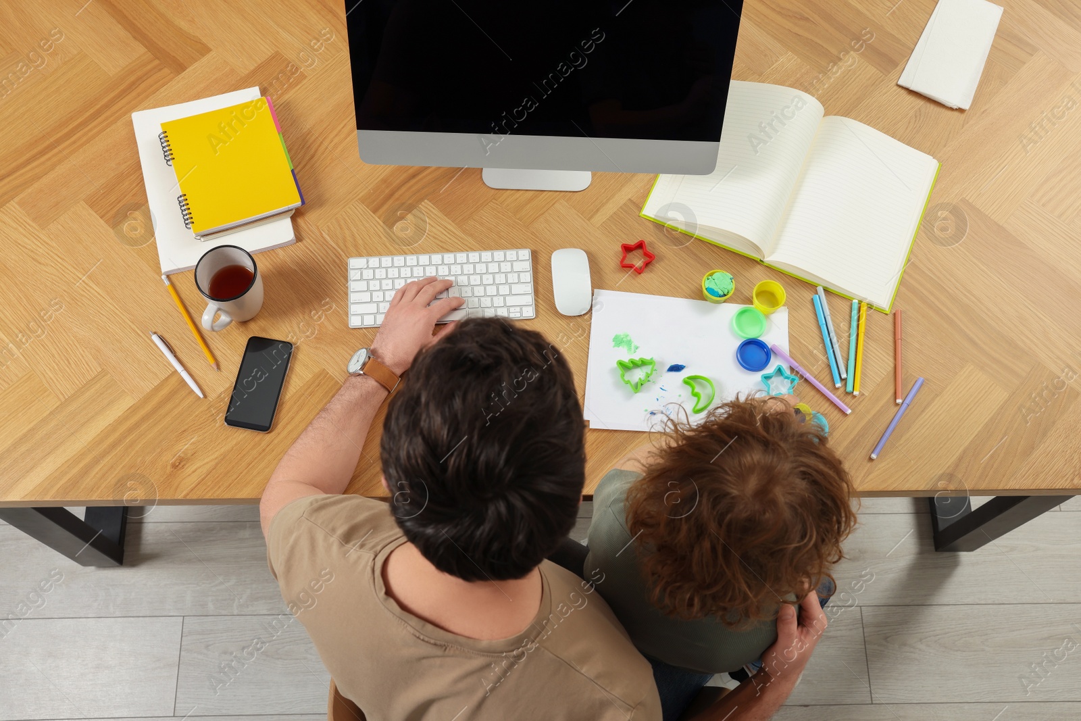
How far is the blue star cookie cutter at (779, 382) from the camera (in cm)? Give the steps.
Edge pixels: (761, 380), (799, 380)
True size across the view ≈ 6.3 cm
Size in the image = 799 - 761 = 38 px
Focal length ≈ 680 px
Depth = focal length · true size / size in the image = 680 · 6.3 / 38 = 112.7 cm
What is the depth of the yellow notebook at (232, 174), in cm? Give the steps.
Edge pixels: (216, 109), (248, 223)
True size across the view ≈ 21.3 cm
Size in the image = √((248 - 216)² + (223 - 109)²) = 118 px
Depth = focal length · true size / size in the image = 680 · 21.3 / 118 = 122.7 cm
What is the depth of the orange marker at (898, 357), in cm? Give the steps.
Edge pixels: (897, 309), (899, 404)
True size across the view ≈ 16.0 cm
Size in the image = √((899 - 897)² + (404 - 309)²) = 95 px
Depth = focal length · true size / size in the image = 680 · 16.0 / 95 = 114.5 cm
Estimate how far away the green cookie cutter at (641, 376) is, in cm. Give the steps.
Edge pixels: (616, 364), (655, 364)
True size across the view ≈ 6.4 cm
Size in the image = 655 - 616 = 39 px
Depth = focal length · true size / size in the image = 680 · 6.4 / 39 = 111.6 cm
